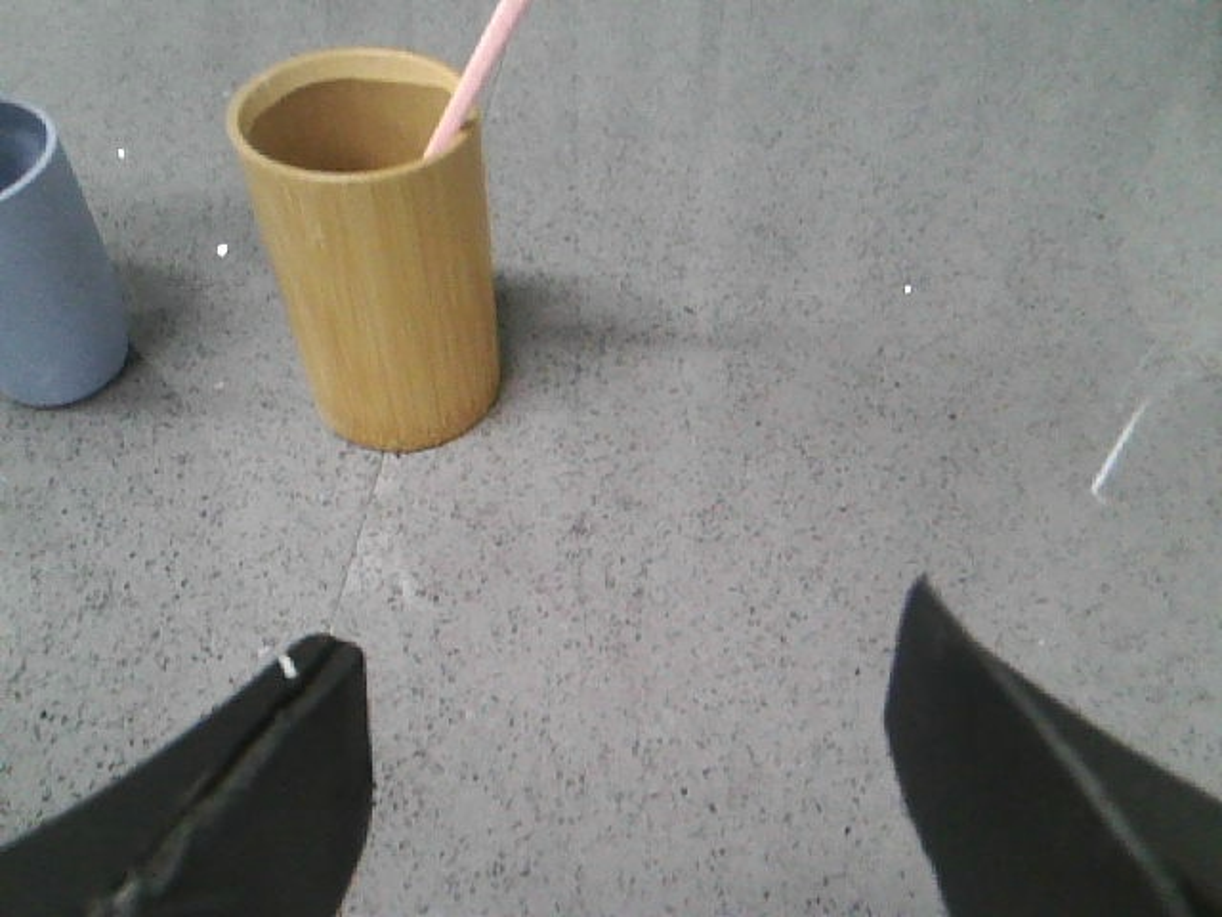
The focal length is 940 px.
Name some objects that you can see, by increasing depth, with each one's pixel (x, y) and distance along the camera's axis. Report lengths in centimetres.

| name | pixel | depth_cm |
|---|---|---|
| pink straw | [478, 60] | 29.0 |
| bamboo cup | [379, 255] | 31.2 |
| blue cup | [63, 337] | 37.3 |

